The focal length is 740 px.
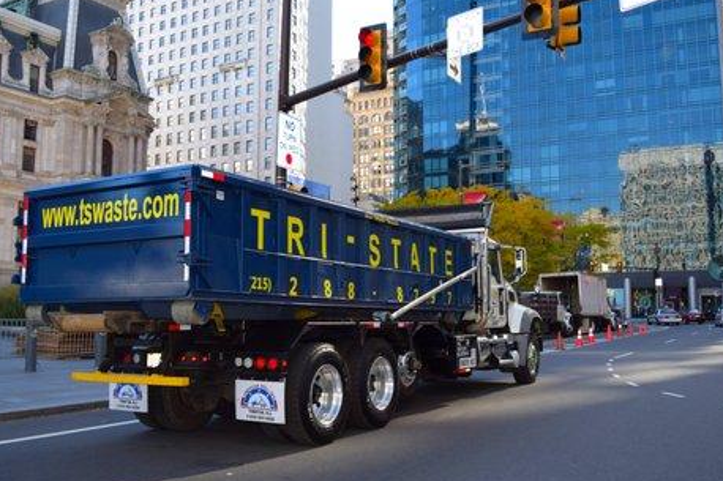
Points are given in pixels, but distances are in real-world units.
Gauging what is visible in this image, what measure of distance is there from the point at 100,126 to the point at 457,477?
71.9m

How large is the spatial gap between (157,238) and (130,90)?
2830 inches

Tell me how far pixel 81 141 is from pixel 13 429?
6723cm

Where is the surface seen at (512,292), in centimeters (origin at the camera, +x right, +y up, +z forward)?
(292, -101, 1440)

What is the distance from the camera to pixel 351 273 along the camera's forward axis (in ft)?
29.9

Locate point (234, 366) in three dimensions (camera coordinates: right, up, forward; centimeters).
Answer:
(-141, -140, 808)

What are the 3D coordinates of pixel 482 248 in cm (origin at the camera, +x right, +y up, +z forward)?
(215, -14, 1319)

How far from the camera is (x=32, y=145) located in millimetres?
69545

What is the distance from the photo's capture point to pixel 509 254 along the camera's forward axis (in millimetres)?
14527

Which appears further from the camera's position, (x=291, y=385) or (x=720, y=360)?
(x=720, y=360)

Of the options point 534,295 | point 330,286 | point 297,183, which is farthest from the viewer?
point 534,295

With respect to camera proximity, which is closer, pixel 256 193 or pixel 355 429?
pixel 256 193

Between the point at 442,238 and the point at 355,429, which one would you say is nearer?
the point at 355,429

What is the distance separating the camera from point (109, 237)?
7735 millimetres

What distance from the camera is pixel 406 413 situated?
10634 mm

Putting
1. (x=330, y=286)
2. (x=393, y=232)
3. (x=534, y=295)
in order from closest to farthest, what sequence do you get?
(x=330, y=286), (x=393, y=232), (x=534, y=295)

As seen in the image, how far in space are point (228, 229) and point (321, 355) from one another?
72.3 inches

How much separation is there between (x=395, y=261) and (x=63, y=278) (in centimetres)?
434

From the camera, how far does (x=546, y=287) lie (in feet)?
145

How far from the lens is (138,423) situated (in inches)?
388

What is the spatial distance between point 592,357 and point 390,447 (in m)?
16.6

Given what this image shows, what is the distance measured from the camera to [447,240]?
11.9 meters

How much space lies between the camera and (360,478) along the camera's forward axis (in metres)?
6.55
